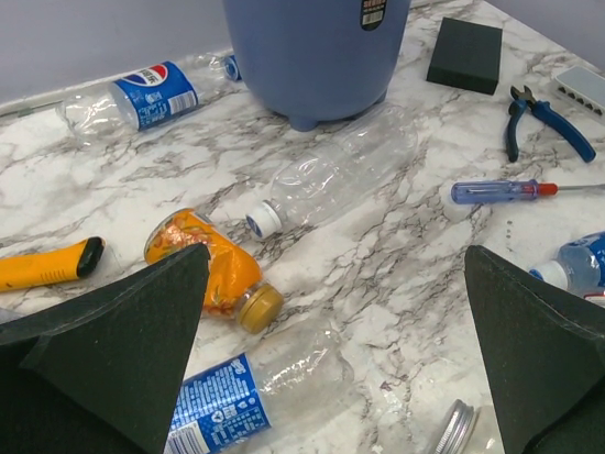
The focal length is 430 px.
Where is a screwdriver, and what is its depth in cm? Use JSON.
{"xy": [475, 192], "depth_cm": 47.4}
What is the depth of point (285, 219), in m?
0.42
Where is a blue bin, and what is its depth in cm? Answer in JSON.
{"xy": [316, 2], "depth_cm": 39.7}
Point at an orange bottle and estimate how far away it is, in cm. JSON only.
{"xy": [238, 294], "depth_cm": 34.4}
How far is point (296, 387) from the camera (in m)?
0.34
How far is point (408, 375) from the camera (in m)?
0.35
